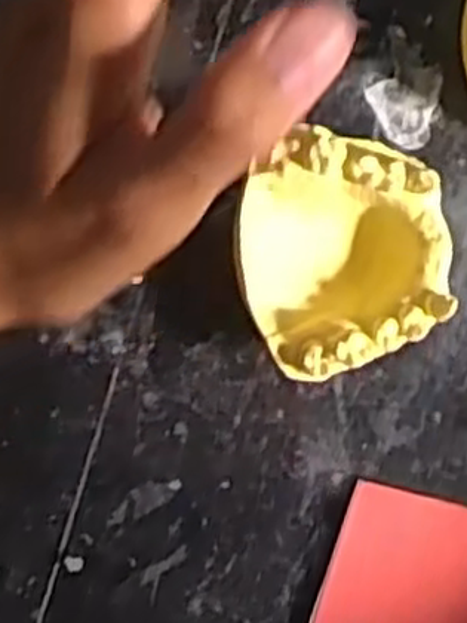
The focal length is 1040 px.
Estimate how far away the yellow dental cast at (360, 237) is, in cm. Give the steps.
Edges: (322, 126), (322, 382)
Real size: about 6.8 cm
Size in the image = 382 - 126 = 256 px
Depth = focal length * real size / size in the image = 1040 * 6.8 / 256 = 27.6 cm
